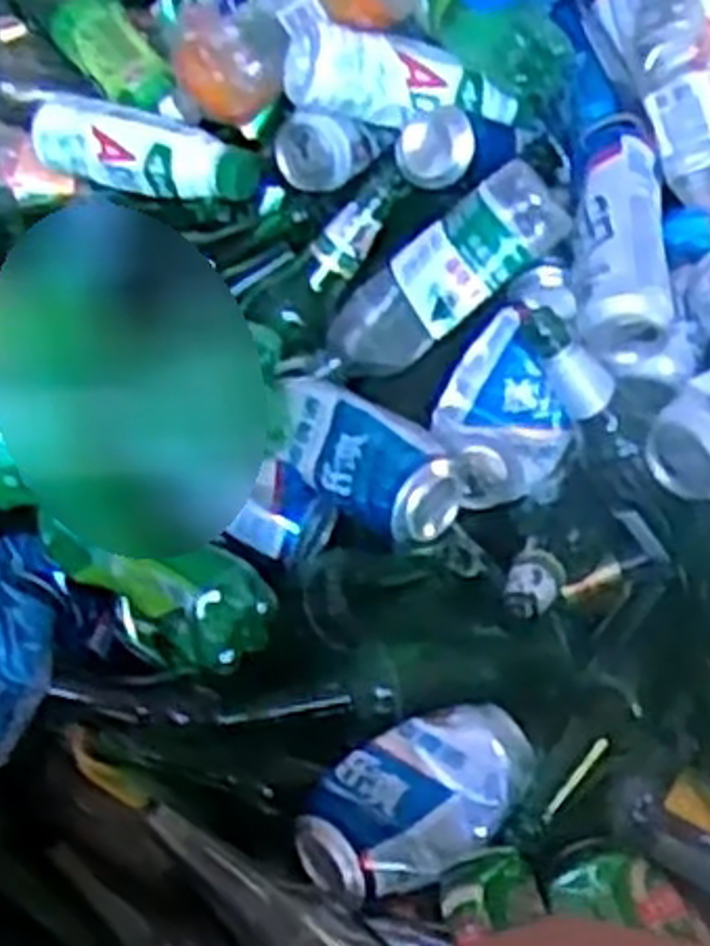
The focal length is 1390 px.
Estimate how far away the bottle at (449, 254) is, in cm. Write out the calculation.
Edge pixels: (341, 370), (559, 191)
True size ≈ 20.2 cm
Size in pixels = √((559 − 341)² + (370 − 191)²) = 282 px
Depth = focal length × true size / size in pixels = 1390 × 20.2 / 282 = 99.6 cm
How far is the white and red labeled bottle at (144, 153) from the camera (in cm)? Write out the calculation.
Edge pixels: (30, 126), (259, 184)
True size ≈ 19.3 cm
Size in pixels = √((259 − 30)² + (184 − 126)²) = 236 px
Depth = focal length × true size / size in pixels = 1390 × 19.3 / 236 = 113.7 cm
